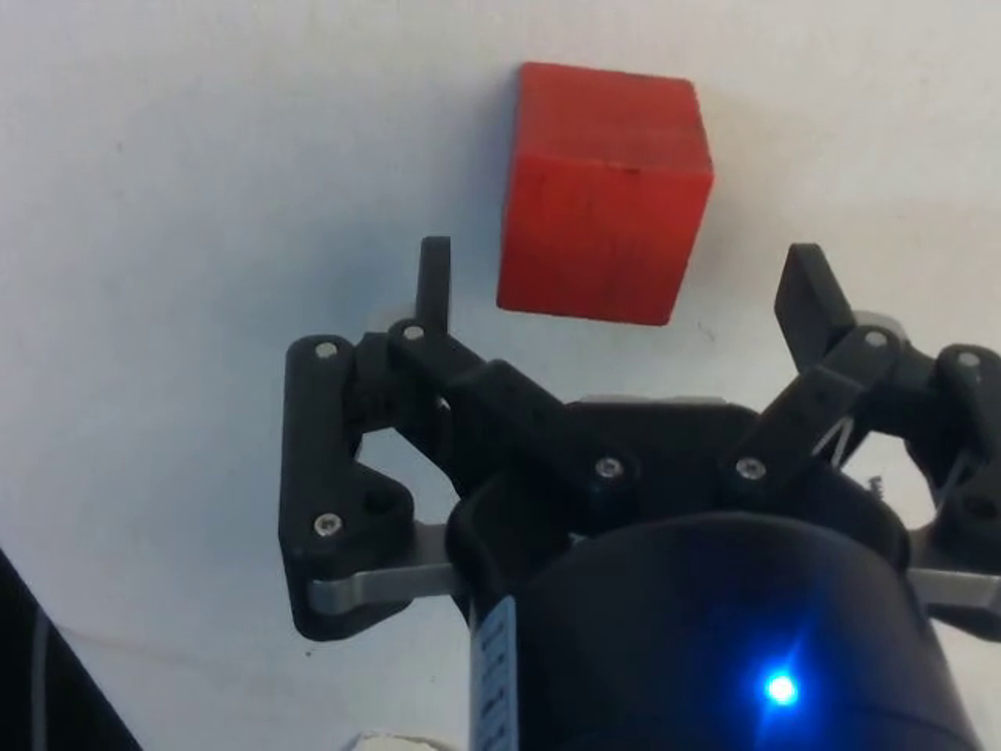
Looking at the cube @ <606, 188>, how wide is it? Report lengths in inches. 1.9 inches
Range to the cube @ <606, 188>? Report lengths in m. 0.235 meters
